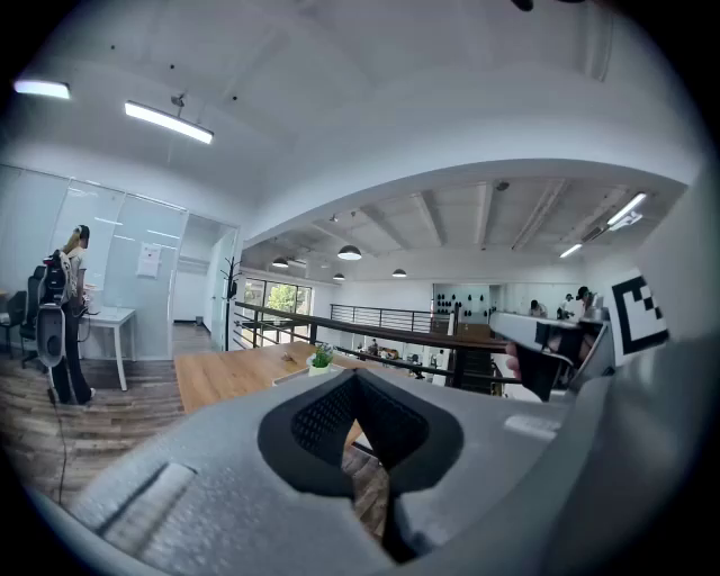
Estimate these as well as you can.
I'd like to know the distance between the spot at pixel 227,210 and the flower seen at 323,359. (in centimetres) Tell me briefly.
I'd say 331 cm.
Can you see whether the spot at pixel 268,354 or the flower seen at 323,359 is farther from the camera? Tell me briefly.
The farther one is the spot at pixel 268,354.
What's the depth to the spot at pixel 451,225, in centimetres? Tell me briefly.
It's about 478 cm away.
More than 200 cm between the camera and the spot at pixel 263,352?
no
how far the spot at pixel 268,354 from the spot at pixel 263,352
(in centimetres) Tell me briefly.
It's about 6 cm.
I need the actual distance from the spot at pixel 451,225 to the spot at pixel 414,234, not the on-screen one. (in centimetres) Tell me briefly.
About 128 cm.
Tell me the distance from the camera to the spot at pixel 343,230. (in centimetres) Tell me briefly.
It's about 566 cm away.
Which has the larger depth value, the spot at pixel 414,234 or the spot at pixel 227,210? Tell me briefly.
The farther one is the spot at pixel 414,234.
